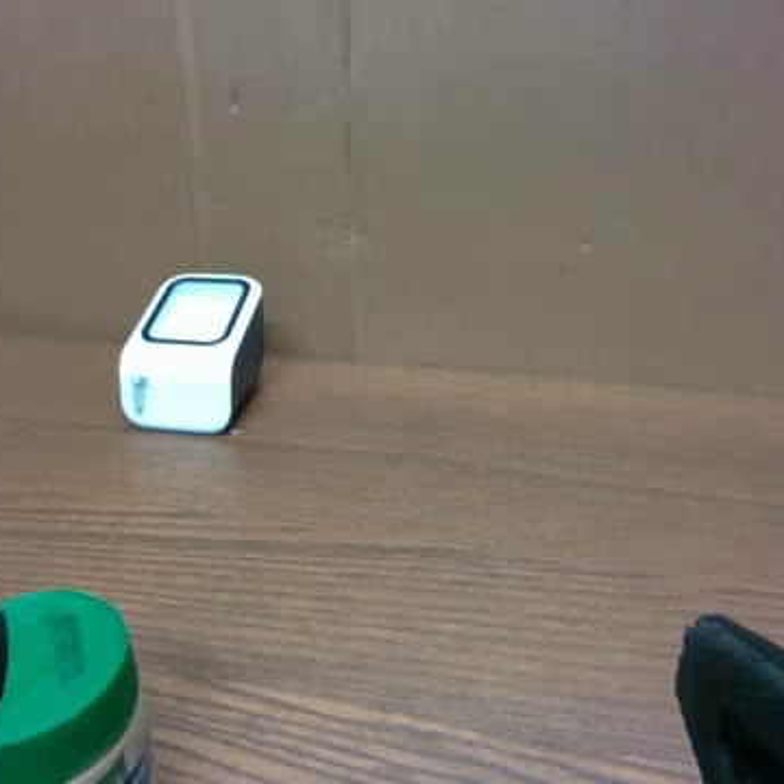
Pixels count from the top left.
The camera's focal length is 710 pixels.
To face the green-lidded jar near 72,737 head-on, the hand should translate 81 mm to the left and 111 mm down.
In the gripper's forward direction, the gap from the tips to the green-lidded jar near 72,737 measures 75 mm.
